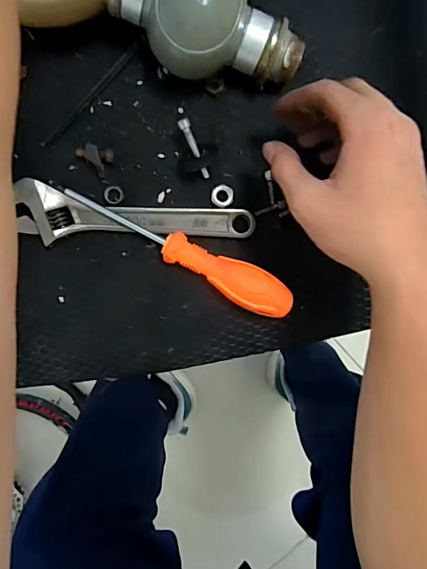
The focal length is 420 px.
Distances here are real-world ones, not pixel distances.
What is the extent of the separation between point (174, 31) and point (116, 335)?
0.225 metres

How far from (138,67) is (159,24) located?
5.4cm

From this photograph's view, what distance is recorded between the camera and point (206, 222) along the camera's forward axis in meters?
0.329

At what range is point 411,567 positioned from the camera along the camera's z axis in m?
0.239

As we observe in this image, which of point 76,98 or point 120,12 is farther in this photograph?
point 76,98

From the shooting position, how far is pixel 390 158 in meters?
0.222

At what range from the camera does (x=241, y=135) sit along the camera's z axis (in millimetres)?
325

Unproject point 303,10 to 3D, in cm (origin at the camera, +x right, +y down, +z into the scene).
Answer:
(6.7, -20.5, 31.2)

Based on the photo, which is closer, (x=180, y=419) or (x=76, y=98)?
(x=76, y=98)

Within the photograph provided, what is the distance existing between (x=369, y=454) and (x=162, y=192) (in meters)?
0.234

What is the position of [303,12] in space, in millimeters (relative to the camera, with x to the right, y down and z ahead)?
(67, -203, 313)

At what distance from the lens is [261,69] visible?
0.296 meters

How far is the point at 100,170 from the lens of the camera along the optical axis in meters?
0.321

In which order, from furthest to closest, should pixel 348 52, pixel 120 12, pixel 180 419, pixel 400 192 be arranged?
pixel 180 419
pixel 348 52
pixel 120 12
pixel 400 192

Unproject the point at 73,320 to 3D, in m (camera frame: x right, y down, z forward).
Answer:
(-0.114, 0.030, 0.341)

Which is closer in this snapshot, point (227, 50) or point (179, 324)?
point (227, 50)

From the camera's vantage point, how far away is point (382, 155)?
222 millimetres

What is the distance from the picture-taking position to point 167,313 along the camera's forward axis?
0.338 meters

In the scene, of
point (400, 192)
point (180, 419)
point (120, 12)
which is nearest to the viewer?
point (400, 192)

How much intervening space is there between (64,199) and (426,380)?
0.903ft

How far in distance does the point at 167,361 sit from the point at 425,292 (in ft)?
0.681

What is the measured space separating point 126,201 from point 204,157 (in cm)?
7.0

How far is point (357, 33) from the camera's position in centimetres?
31.0
